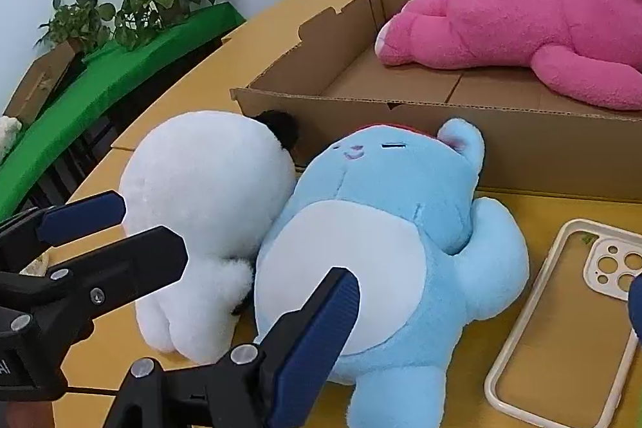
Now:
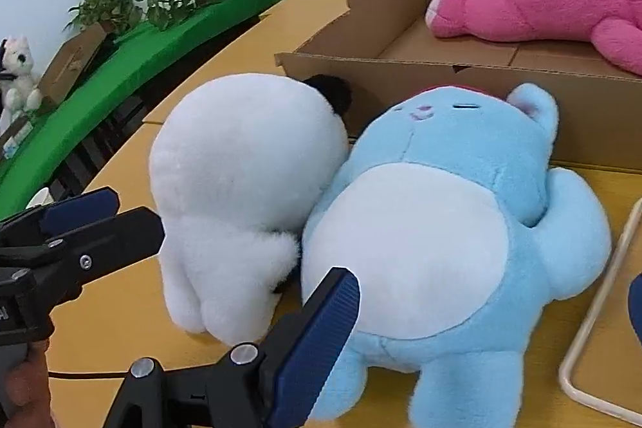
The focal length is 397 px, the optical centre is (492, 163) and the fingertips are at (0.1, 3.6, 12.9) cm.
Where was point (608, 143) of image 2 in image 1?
[537, 171]
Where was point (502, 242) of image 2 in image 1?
[421, 270]
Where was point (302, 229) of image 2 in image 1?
[256, 256]
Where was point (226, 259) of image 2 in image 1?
[190, 284]
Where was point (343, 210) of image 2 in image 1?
[286, 242]
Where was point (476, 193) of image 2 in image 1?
[400, 226]
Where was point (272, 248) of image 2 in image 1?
[229, 274]
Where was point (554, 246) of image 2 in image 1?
[473, 272]
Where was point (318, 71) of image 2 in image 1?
[268, 106]
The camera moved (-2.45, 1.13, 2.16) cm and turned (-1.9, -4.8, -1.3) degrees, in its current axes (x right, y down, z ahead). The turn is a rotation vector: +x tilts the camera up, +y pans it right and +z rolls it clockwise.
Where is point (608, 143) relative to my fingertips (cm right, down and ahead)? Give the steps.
Match in image 1: (537, 171)
Lens distortion: too large to triangulate
Depth ≈ 28.0 cm
Right of the camera ≈ 8.4 cm
Down from the camera ≈ -1.4 cm
From the fingertips = (right, down, depth) - fingertips = (8.4, -1.4, 28.0) - (0.1, 3.6, 12.9) = (8.3, -5.0, 15.1) cm
Would closing now pinch that exact spot? no
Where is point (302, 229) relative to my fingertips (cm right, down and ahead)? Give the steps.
Match in image 1: (256, 256)
Lens distortion: too large to triangulate
Depth ≈ 24.3 cm
Right of the camera ≈ -12.8 cm
Down from the camera ≈ 4.4 cm
From the fingertips = (right, down, depth) - fingertips = (-12.8, 4.4, 24.3) - (0.1, 3.6, 12.9) = (-12.9, 0.8, 11.4) cm
Would closing now pinch that exact spot? no
